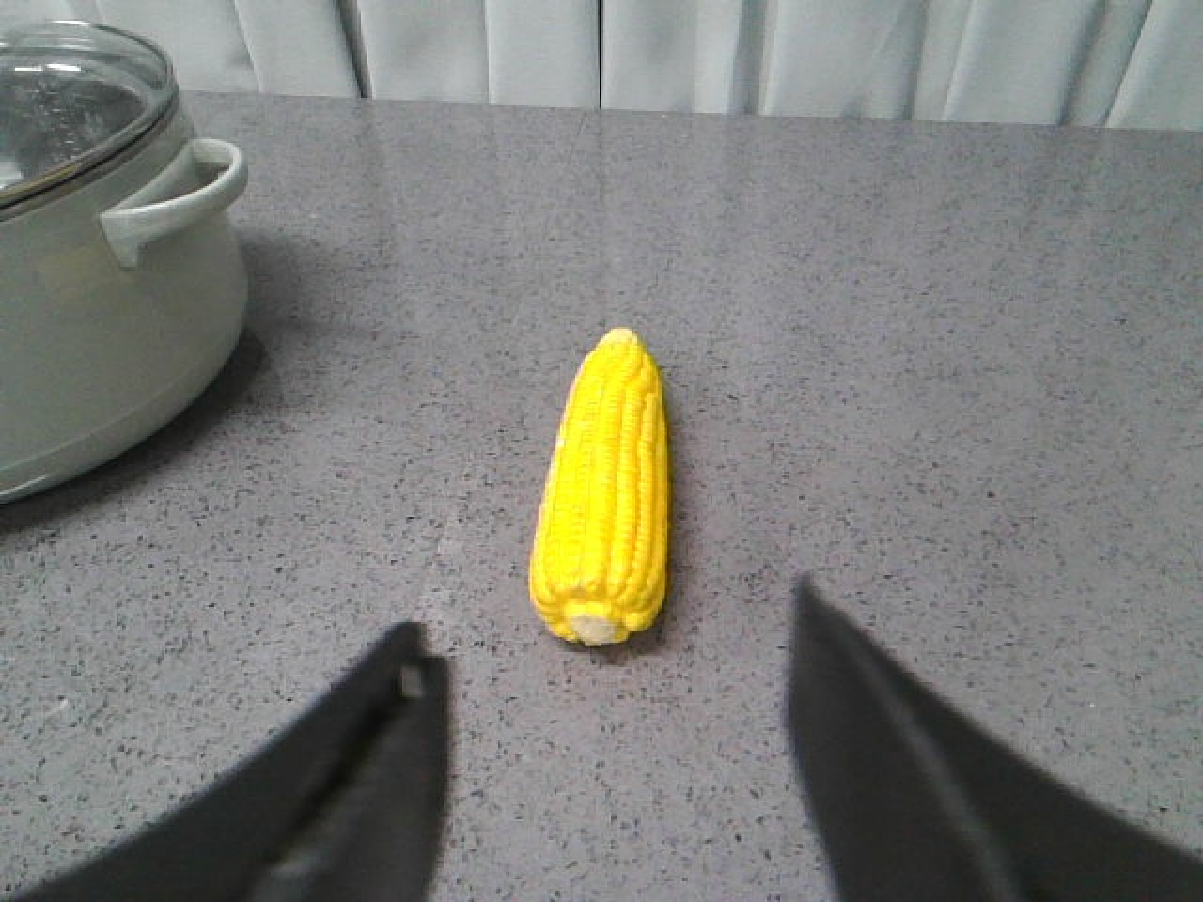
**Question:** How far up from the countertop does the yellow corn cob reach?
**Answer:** 4.6 centimeters

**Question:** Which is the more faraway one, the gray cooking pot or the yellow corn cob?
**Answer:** the gray cooking pot

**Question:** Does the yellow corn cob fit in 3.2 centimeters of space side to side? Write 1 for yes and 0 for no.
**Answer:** 0

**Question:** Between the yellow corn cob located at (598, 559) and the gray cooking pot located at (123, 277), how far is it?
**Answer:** 22.7 centimeters

